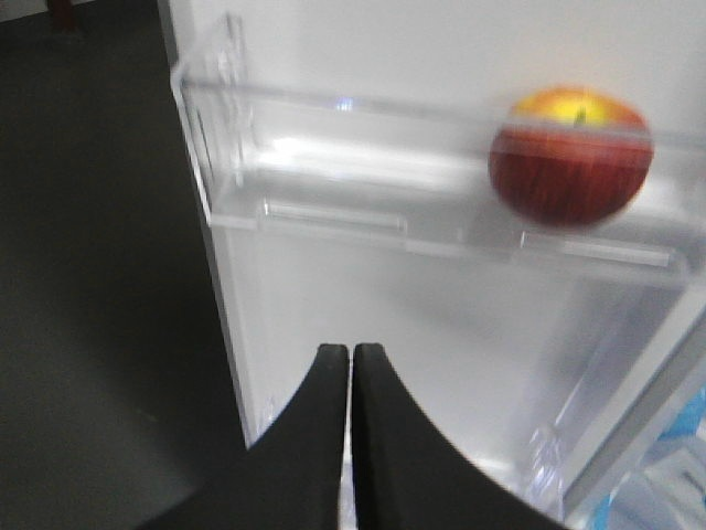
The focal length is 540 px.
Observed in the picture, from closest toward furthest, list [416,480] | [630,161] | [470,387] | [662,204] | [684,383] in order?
[416,480]
[630,161]
[662,204]
[684,383]
[470,387]

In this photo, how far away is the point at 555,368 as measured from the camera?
0.438 meters

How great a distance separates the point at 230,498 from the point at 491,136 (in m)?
0.266

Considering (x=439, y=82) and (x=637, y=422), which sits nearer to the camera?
(x=439, y=82)

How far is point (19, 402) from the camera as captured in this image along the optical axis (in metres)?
1.309

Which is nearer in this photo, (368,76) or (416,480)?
(416,480)

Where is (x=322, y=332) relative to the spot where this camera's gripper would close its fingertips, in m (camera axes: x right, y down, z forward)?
(-0.025, 0.038, 0.328)

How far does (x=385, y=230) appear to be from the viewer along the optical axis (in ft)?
0.972

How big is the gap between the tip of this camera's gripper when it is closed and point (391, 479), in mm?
51

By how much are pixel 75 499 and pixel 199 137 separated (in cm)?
114.9

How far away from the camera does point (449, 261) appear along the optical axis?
372mm

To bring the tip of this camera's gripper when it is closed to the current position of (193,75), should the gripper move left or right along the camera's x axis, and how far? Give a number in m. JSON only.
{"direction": "left", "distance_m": 0.075}

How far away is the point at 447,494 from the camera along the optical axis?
67mm

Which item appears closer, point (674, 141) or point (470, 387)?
point (674, 141)

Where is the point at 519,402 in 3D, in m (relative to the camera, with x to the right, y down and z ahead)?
(0.143, 0.132, 0.478)

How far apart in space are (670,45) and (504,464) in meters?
0.431

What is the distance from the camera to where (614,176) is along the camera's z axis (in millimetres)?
258

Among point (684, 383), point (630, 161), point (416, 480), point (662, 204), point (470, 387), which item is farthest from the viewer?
point (470, 387)

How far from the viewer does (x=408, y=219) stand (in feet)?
0.993

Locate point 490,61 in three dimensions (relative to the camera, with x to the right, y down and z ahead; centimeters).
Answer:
(6.8, -9.3, 27.3)

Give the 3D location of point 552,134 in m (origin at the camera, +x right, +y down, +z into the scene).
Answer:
(0.093, -0.054, 0.259)

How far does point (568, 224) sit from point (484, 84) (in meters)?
0.083

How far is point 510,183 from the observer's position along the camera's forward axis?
28.0 centimetres

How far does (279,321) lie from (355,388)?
347 mm

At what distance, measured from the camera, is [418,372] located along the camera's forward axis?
1.537 ft

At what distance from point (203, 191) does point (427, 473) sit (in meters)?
0.255

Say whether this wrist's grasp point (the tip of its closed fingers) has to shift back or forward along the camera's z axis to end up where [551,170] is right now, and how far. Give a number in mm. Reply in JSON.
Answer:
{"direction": "forward", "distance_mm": 143}
